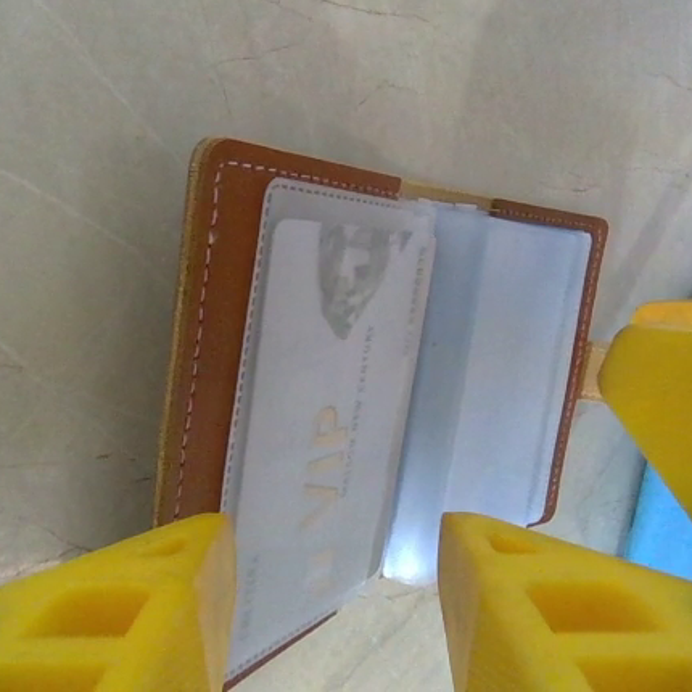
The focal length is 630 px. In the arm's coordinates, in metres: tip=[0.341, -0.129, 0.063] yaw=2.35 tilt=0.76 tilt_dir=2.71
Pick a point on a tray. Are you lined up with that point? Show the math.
Tray: pixel (670, 556)
Where the gripper would land if it went straight down: (237, 484)
Gap right in the picture ≈ 0.204 m
Gap up in the picture ≈ -0.102 m
Picture right, in the arm's axes = (cos(yaw), sin(yaw)) = (cos(2.35), sin(2.35)) = (-0.703, 0.711)
Picture up, in the arm's axes = (-sin(yaw), cos(yaw)) = (-0.711, -0.703)
Move = gap right * picture right + gap up * picture up = 0.204 * (-0.703, 0.711) + (-0.102) * (-0.711, -0.703) = (-0.071, 0.217) m
Goal = tip + move = (0.341, -0.129) + (-0.071, 0.217) = (0.270, 0.088) m
Distance to move = sqrt((-0.071)^2 + 0.217^2) = 0.228 m
Lined up (within 0.02 m)? 0.228 >= 0.02, so no
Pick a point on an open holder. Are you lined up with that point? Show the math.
Open holder: pixel (211, 338)
Where the gripper would land if it went straight down: (237, 484)
Gap right in the picture ≈ -0.004 m
Gap up in the picture ≈ 0.028 m
Picture right, in the arm's axes = (cos(yaw), sin(yaw)) = (cos(2.35), sin(2.35)) = (-0.703, 0.711)
Picture up, in the arm's axes = (-sin(yaw), cos(yaw)) = (-0.711, -0.703)
Move = gap right * picture right + gap up * picture up = -0.004 * (-0.703, 0.711) + 0.028 * (-0.711, -0.703) = (-0.017, -0.023) m
Goal = tip + move = (0.341, -0.129) + (-0.017, -0.023) = (0.324, -0.152) m
Distance to move = sqrt((-0.017)^2 + (-0.023)^2) = 0.029 m
Lined up (within 0.02 m)? 0.029 >= 0.02, so no
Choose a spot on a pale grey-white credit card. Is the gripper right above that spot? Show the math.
Pale grey-white credit card: pixel (324, 403)
Where the gripper would land if it went straight down: (237, 484)
Gap right in the picture ≈ 0.023 m
Gap up in the picture ≈ 0.010 m
Picture right, in the arm's axes = (cos(yaw), sin(yaw)) = (cos(2.35), sin(2.35)) = (-0.703, 0.711)
Picture up, in the arm's axes = (-sin(yaw), cos(yaw)) = (-0.711, -0.703)
Move = gap right * picture right + gap up * picture up = 0.023 * (-0.703, 0.711) + 0.010 * (-0.711, -0.703) = (-0.023, 0.009) m
Goal = tip + move = (0.341, -0.129) + (-0.023, 0.009) = (0.318, -0.120) m
Distance to move = sqrt((-0.023)^2 + 0.009^2) = 0.025 m
Lined up (within 0.02 m)? 0.025 >= 0.02, so no
